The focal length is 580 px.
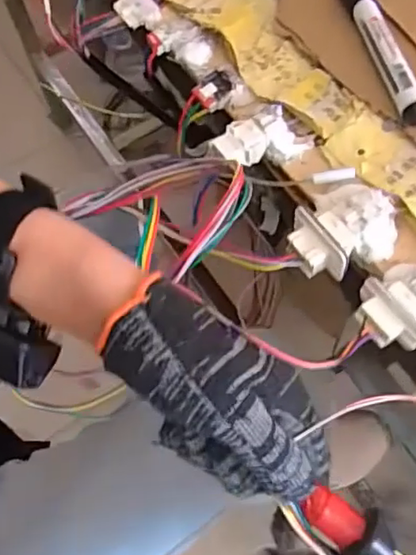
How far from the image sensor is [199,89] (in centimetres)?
38.7

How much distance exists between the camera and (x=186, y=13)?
428mm

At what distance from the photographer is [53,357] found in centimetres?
34.0

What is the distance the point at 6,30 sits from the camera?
5.204 ft

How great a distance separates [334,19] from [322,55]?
3.2cm

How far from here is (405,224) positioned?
1.099 feet

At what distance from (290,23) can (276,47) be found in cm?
2.5

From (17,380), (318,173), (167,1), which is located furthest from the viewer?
(167,1)

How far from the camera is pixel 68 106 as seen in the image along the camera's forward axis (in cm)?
110.6

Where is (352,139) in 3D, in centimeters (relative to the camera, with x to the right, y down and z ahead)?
(9.0, -8.6, 36.6)

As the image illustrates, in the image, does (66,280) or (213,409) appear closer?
(213,409)

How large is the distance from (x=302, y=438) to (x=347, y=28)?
0.277m

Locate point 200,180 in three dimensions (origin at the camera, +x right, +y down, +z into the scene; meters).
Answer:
(-0.004, -0.059, 0.361)

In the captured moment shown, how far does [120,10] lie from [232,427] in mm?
327

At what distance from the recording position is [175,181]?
1.201 ft

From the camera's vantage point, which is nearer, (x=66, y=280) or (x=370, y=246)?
(x=66, y=280)

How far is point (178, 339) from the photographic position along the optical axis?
259mm

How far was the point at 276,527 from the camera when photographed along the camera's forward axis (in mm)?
282

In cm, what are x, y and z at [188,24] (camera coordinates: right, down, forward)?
(-1.4, -17.9, 42.1)

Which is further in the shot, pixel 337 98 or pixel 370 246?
pixel 337 98

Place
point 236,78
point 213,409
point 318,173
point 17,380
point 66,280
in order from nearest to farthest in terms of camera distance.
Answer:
point 213,409
point 66,280
point 17,380
point 318,173
point 236,78
